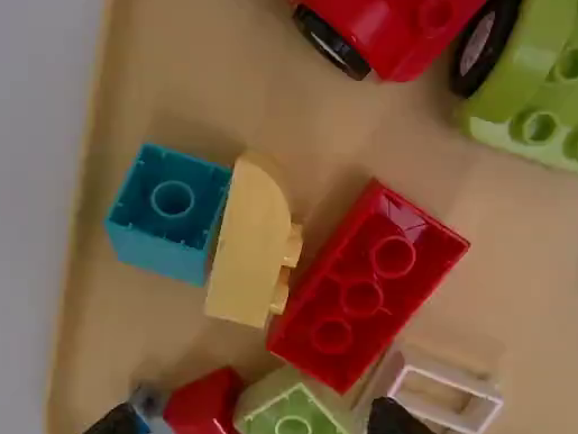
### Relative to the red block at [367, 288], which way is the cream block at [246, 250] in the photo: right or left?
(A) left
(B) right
(A) left

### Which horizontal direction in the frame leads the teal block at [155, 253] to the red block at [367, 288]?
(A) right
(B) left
(A) right

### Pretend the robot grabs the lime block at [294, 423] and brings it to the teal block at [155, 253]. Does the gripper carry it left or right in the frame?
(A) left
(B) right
(A) left

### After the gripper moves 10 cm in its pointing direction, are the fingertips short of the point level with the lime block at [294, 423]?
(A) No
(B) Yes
(A) No

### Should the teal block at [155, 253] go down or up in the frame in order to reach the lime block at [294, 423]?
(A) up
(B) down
(B) down

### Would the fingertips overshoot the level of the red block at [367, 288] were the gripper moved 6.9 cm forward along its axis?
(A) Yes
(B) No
(A) Yes

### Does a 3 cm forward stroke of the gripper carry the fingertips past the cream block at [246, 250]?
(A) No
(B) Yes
(A) No

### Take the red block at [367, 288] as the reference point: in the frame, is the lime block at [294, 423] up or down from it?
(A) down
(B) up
(A) down

